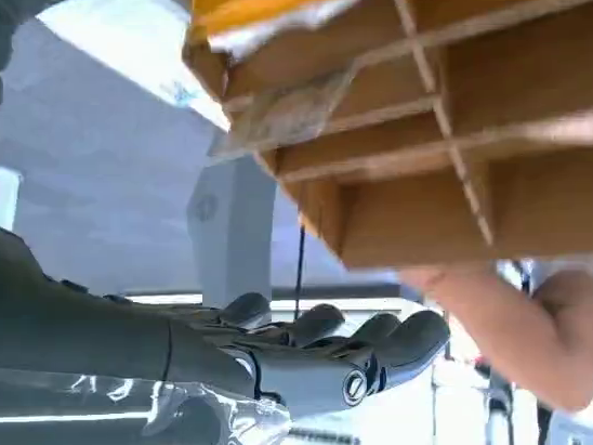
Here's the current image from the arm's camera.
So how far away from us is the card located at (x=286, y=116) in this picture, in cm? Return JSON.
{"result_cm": 17.9}
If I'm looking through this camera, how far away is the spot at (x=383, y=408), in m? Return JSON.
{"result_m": 5.354}
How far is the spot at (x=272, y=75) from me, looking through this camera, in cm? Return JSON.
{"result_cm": 21.5}
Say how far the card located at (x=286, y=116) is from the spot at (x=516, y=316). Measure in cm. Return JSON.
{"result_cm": 63.2}
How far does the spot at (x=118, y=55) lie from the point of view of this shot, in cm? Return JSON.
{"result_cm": 27.8}
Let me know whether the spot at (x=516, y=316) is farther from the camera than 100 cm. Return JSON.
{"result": false}
